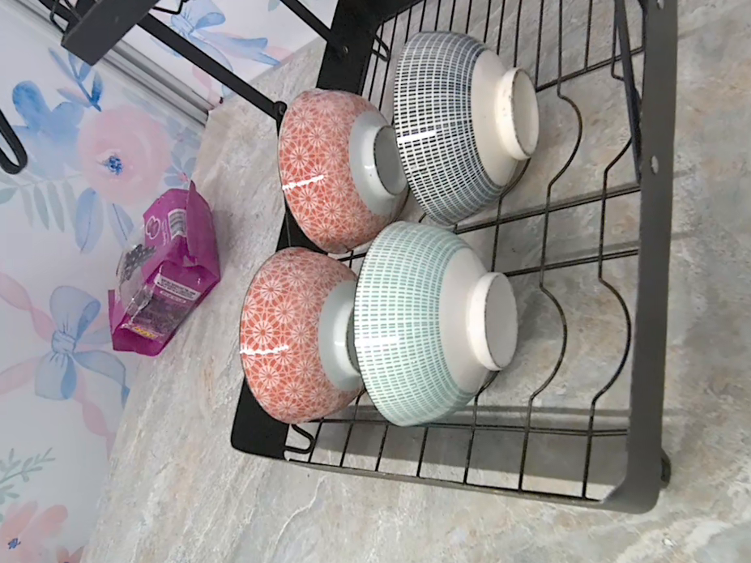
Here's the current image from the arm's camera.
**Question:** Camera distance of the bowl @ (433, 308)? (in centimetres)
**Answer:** 28.1 centimetres

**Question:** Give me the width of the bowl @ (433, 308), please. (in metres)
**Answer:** 0.092 metres

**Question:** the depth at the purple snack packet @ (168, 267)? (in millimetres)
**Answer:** 614 millimetres

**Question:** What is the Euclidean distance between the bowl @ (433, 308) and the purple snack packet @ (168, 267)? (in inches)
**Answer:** 17.4 inches

